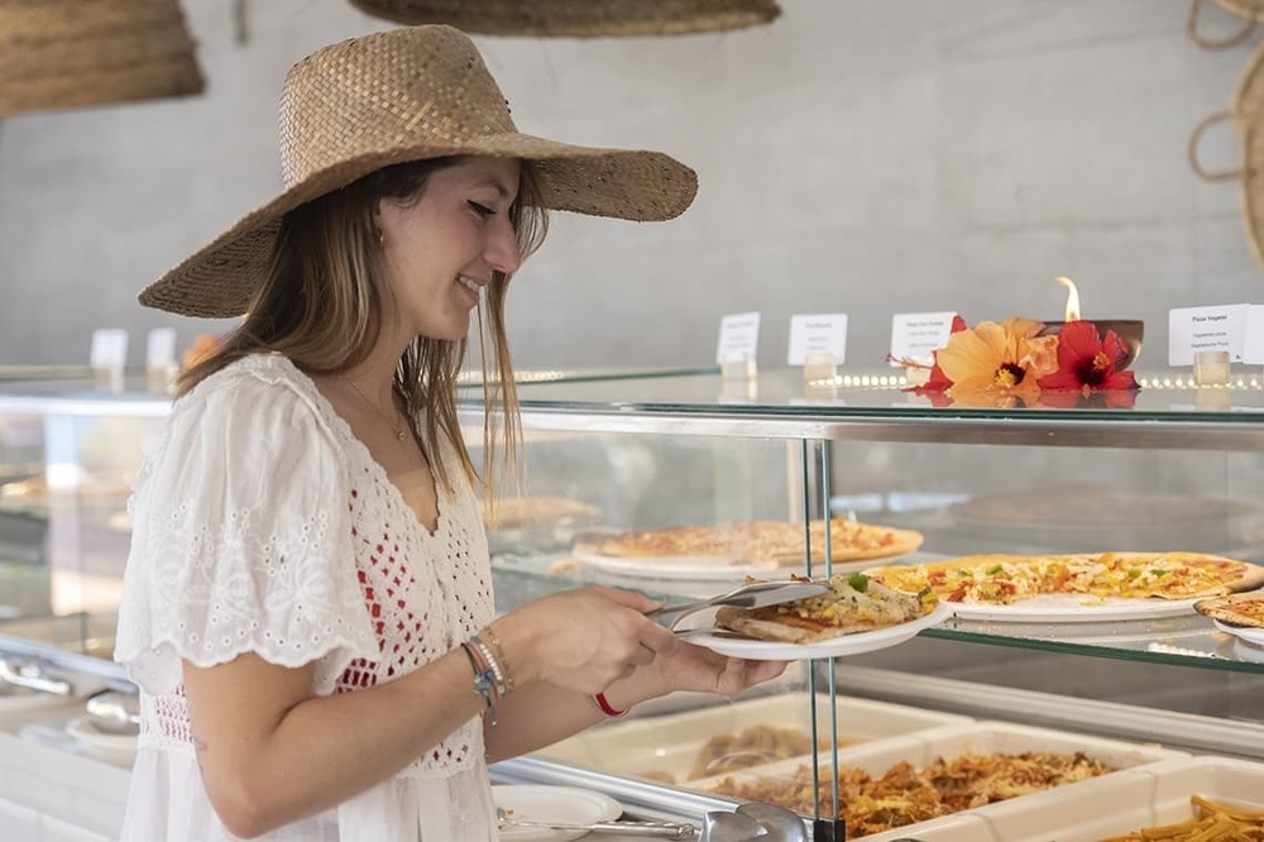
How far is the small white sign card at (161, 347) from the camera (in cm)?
496.5
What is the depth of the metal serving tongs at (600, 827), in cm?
214.6
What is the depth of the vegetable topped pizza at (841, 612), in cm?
164.5
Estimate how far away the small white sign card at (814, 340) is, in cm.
301.0
